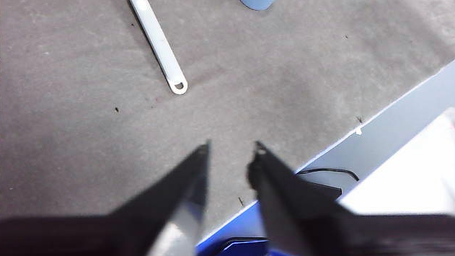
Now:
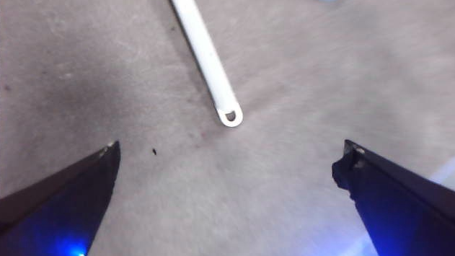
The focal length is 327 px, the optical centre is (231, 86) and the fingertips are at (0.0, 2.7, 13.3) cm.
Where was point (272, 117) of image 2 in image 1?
[212, 89]
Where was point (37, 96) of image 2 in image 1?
[22, 67]
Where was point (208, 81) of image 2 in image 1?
[160, 60]
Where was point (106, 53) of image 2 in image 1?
[77, 39]
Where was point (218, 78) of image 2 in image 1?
[169, 59]
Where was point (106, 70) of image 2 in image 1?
[77, 51]
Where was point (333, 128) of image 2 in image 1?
[261, 98]
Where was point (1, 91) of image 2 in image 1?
out of view
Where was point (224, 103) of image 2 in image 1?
[174, 76]
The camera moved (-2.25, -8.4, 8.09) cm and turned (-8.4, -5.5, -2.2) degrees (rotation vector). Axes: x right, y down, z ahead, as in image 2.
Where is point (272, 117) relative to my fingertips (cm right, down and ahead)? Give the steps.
Match in image 1: (212, 89)
Lens distortion: small
With the camera's turn undone = (212, 89) rotated by (8.4, 5.5, 2.2) degrees = (244, 41)
Disparity in y = 41 - 117 = -76 px
Pixels from centre = 41 - 86 = -45 px
Depth = (focal length · move down - pixels from centre · move ahead) / disparity = (327 · (-8.4) - (-45) · 8.09) / (-76) = (-2746.8 - (-364.05)) / (-76) = -2382.75 / (-76) = 31.4 cm
Right of the camera = (x - centre x) · depth / focal length = (272 - 231) · 31.4 / 327 = 3.9 cm
Down from the camera = (y - centre y) · depth / focal length = (117 - 86) · 31.4 / 327 = 3.0 cm
From the fingertips = (right, down, depth) - fingertips = (3.9, 3.0, 31.4) - (0.0, 2.7, 13.3) = (3.9, 0.3, 18.1) cm
Between the fingers? no
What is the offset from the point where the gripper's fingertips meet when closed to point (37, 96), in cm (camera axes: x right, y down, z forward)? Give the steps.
Match in image 1: (22, 67)
Lens distortion: small
With the camera's turn undone = (22, 67) rotated by (8.4, 5.5, 2.2) degrees = (62, 13)
Disparity in y = 13 - 96 = -83 px
Pixels from centre = 13 - 86 = -73 px
Depth = (focal length · move down - pixels from centre · move ahead) / disparity = (327 · (-8.4) - (-73) · 8.09) / (-83) = (-2746.8 - (-590.57)) / (-83) = -2156.23 / (-83) = 26.0 cm
Right of the camera = (x - centre x) · depth / focal length = (37 - 231) · 26.0 / 327 = -15.4 cm
Down from the camera = (y - centre y) · depth / focal length = (96 - 86) · 26.0 / 327 = 0.8 cm
From the fingertips = (right, down, depth) - fingertips = (-15.4, 0.8, 26.0) - (0.0, 2.7, 13.3) = (-15.4, -1.9, 12.7) cm
Between the fingers? no
